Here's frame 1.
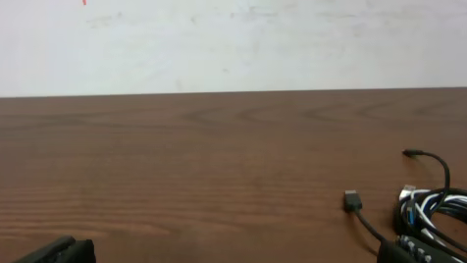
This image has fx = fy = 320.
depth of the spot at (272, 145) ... 45.5 cm
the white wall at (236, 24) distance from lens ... 56.3 cm
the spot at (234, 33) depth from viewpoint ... 57.0 cm
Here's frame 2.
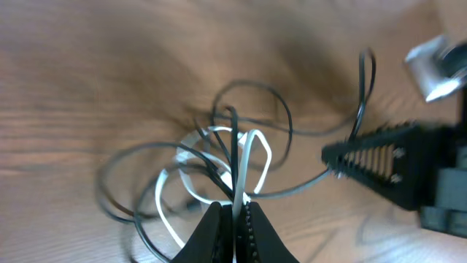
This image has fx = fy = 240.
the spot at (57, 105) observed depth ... 27.4 cm
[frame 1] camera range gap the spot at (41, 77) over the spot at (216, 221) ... 25.9 cm
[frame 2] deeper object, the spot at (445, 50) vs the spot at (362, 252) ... The spot at (362, 252)
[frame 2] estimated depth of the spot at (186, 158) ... 32.1 cm
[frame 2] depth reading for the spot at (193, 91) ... 34.5 cm
